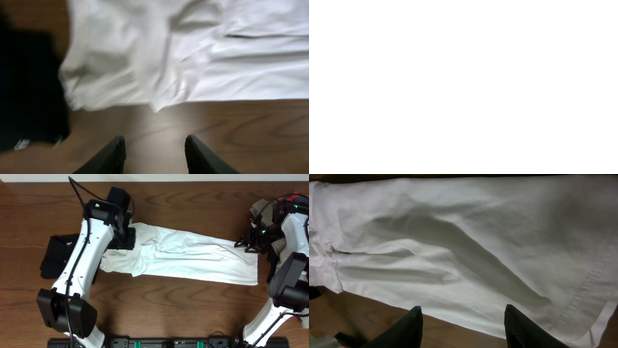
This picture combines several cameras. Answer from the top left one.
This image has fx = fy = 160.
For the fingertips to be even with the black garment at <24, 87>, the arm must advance 124 mm.
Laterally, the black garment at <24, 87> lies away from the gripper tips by 184 mm to the left.
